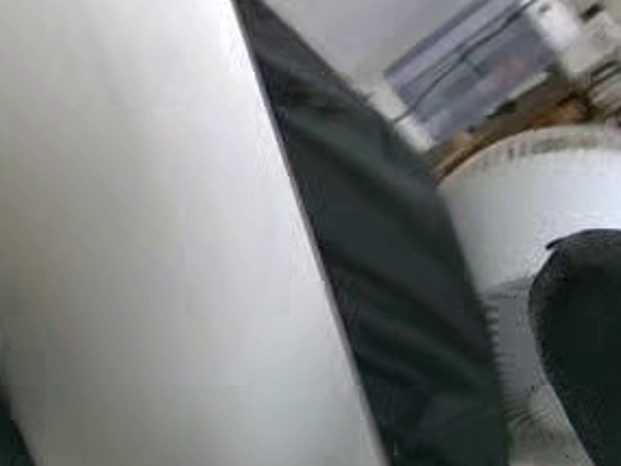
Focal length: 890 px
### In this picture, how far from the camera is the leg @ 75,192 (cm)? Just the number.
7.3

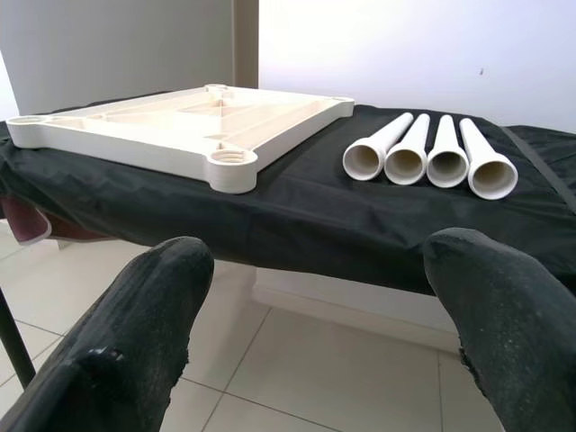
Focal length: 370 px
### In this picture, how far from the camera is the legs @ 427,158 (cm)? Just the number.
38.8

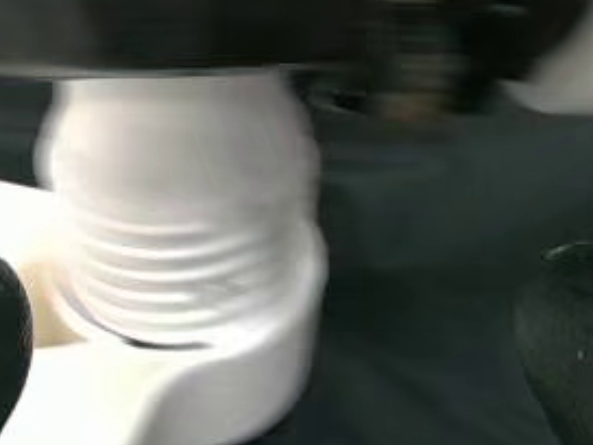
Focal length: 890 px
### In this picture, how far from the camera is the spot at pixel 136,142 (cm)? Just the number.
14.4

